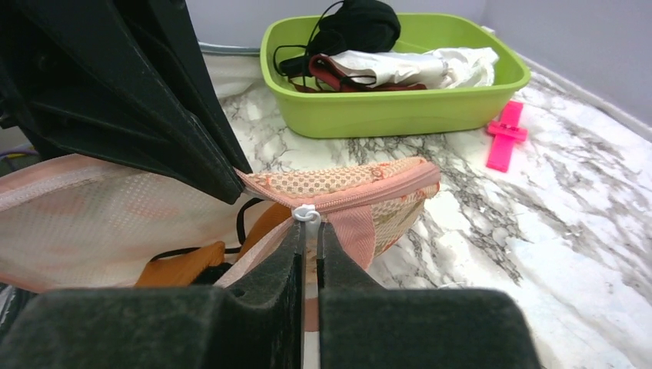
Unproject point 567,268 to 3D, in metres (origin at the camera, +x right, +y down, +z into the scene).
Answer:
(0.228, 0.078, 0.315)

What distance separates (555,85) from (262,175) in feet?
2.04

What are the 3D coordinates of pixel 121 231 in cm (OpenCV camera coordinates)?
(-10.3, 2.2, 16.4)

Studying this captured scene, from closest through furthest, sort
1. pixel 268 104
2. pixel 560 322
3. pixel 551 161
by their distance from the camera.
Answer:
1. pixel 560 322
2. pixel 551 161
3. pixel 268 104

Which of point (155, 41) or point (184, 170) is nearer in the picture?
point (155, 41)

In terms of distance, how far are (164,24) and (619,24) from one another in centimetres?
67.4

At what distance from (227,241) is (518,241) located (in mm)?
293

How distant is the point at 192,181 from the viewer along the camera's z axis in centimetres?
14.2

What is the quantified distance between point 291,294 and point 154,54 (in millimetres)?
95

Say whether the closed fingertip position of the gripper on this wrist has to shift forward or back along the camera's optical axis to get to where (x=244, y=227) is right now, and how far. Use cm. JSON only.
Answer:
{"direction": "forward", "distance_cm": 3.2}

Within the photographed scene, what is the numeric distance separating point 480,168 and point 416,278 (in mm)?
188

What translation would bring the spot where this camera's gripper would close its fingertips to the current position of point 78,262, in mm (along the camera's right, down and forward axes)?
(-121, 20, 19)

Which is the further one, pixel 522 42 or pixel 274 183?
pixel 522 42

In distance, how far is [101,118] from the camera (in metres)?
0.12

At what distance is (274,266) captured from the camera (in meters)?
0.09

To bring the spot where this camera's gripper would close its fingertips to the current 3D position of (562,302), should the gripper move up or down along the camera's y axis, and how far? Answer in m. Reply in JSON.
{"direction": "down", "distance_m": 0.084}

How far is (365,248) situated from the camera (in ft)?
0.52

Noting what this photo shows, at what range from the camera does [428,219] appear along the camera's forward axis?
35.6cm

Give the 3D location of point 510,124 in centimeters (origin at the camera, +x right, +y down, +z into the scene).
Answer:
(25.8, -8.9, 47.0)

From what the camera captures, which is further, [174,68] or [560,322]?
[560,322]

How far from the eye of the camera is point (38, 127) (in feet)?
0.40

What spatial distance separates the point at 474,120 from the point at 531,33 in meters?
0.36

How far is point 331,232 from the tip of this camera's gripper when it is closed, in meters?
0.02

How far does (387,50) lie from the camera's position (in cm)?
55.8

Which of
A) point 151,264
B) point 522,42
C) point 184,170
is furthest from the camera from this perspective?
point 522,42

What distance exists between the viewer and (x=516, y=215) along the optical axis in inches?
14.22

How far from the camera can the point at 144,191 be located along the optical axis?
0.505 ft
